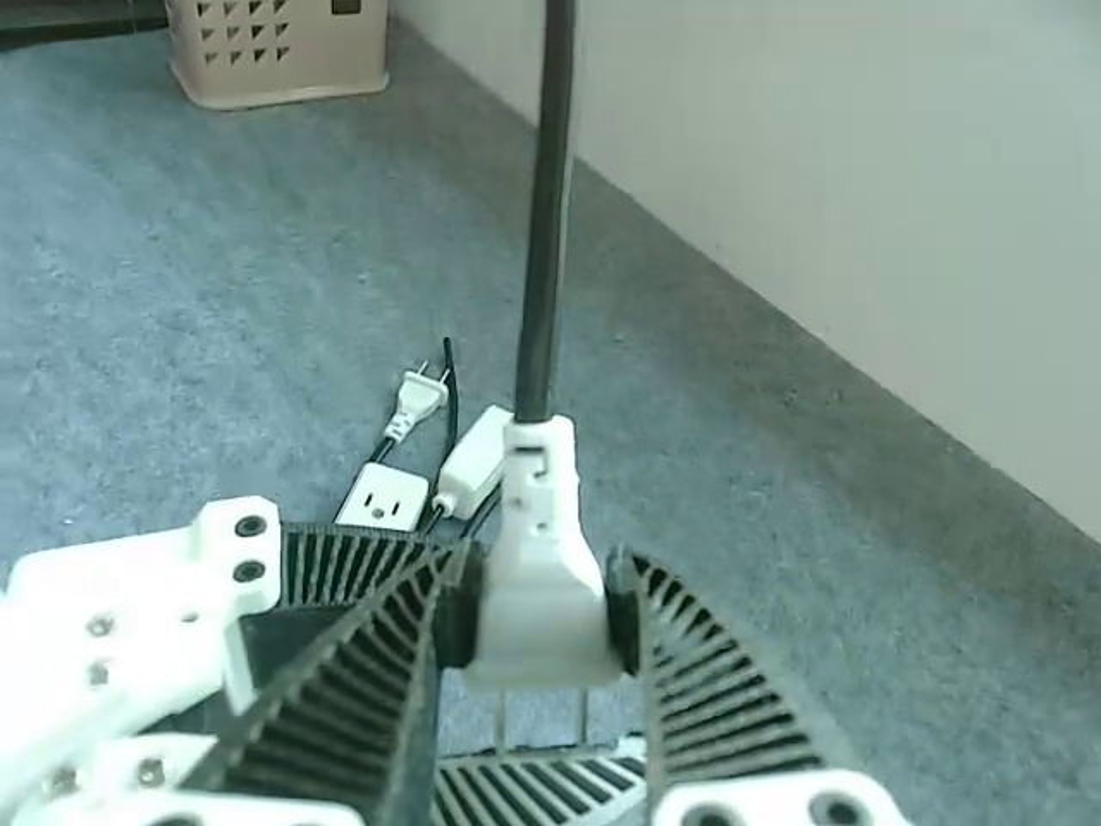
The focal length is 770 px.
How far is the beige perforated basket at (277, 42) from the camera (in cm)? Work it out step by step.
Physical size ~ 14.3 cm
Edges: (172, 55), (386, 55)
Size in pixels = 386 - 172 = 214 px
Distance from the camera = focal length * physical size / size in pixels = 770 * 14.3 / 214 = 51.5 cm
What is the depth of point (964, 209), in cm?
41.4
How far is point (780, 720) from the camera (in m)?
0.09
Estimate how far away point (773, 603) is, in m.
0.36
